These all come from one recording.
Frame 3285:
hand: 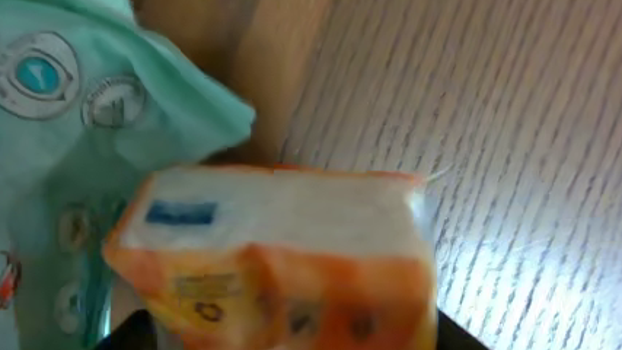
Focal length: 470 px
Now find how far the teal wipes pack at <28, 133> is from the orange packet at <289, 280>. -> 5.4 cm
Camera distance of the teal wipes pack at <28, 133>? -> 8.1 cm
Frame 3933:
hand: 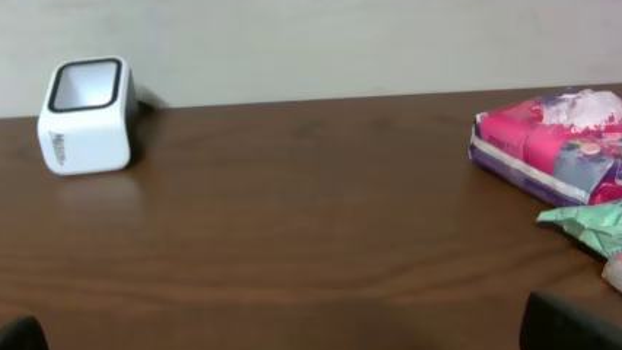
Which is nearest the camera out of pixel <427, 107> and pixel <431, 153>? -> pixel <431, 153>
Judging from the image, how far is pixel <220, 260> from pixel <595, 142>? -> 30.2 cm
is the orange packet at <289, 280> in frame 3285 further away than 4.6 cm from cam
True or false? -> true
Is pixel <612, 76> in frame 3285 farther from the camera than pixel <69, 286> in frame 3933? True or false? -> false
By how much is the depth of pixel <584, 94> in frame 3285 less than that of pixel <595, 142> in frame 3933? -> 25.2 cm
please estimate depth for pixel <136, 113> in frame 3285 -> 9.1 cm
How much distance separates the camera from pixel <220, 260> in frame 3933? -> 35.9 cm
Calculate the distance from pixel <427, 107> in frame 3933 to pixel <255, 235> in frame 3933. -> 30.7 cm
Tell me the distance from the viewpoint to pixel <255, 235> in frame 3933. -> 38.3 cm
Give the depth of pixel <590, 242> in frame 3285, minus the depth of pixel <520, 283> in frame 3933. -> -19.7 cm
